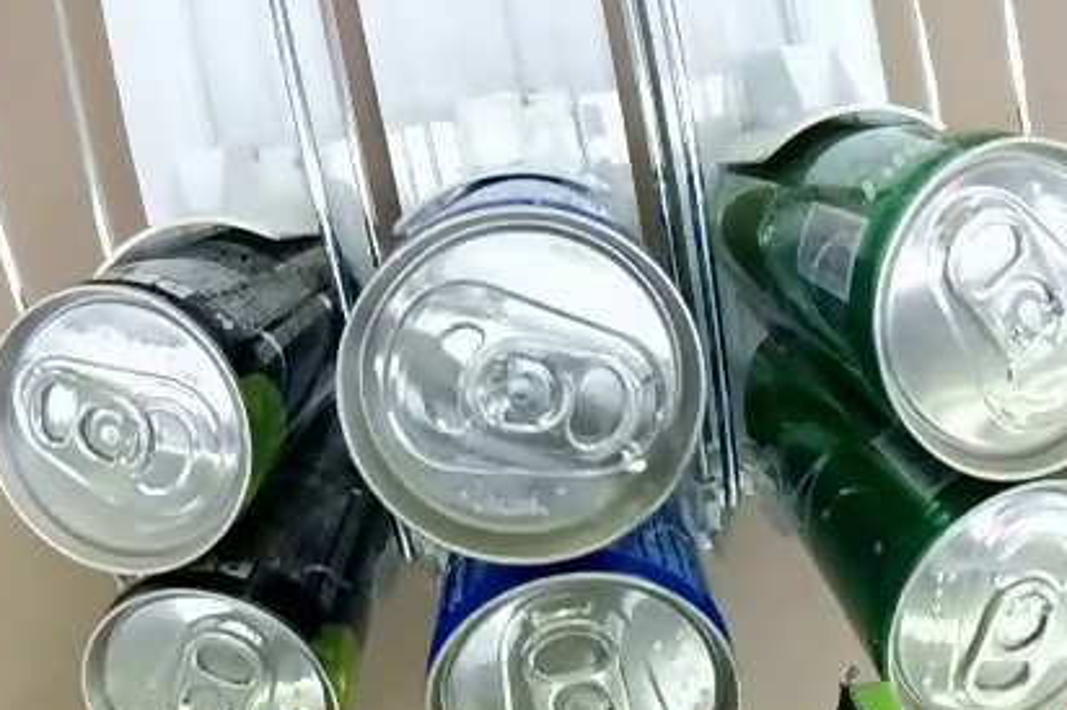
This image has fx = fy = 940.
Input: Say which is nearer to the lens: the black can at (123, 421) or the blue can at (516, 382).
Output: the blue can
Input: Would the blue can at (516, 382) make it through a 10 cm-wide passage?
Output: yes
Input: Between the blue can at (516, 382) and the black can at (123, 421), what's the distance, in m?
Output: 0.069 m
